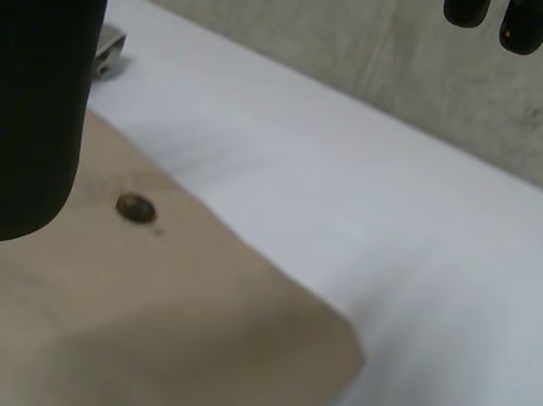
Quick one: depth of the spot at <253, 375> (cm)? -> 25.1 centimeters
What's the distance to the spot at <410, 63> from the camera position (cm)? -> 60.9 centimeters
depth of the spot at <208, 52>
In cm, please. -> 69.0 centimeters
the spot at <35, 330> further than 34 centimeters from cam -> nope
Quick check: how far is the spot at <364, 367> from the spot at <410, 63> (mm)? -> 439 millimeters
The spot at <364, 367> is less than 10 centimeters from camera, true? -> nope
